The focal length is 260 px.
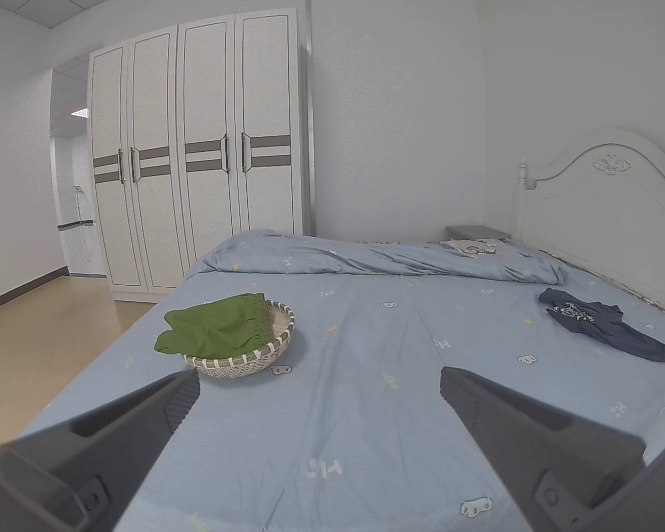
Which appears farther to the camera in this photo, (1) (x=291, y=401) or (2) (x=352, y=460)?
(1) (x=291, y=401)

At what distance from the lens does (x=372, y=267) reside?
3.706ft

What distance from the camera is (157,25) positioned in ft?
4.48

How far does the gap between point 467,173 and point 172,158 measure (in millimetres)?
2291

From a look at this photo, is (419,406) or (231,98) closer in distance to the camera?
(419,406)

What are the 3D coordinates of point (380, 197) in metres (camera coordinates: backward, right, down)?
(-2.072, 0.401, -0.558)

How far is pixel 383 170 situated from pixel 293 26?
1.25 meters

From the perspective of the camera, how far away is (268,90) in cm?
130.8

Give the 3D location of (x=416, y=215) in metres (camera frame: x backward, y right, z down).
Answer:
(-2.132, 0.715, -0.416)

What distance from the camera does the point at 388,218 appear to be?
2131mm

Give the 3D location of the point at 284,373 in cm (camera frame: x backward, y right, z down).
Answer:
(-54.3, -10.1, 23.6)

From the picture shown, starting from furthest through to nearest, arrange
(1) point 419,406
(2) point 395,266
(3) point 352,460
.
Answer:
(2) point 395,266, (1) point 419,406, (3) point 352,460

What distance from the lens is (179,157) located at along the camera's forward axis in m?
1.39

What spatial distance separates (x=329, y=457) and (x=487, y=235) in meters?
1.93

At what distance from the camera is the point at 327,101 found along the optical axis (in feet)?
5.91

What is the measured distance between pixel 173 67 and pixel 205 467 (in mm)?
1967

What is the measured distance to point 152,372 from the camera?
0.50m

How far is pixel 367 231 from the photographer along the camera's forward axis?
7.099ft

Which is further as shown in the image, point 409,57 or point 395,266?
point 409,57

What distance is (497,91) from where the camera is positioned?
164.5 cm

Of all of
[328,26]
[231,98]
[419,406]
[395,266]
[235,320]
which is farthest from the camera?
[328,26]

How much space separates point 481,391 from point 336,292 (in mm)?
869

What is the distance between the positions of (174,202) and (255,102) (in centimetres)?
82.6
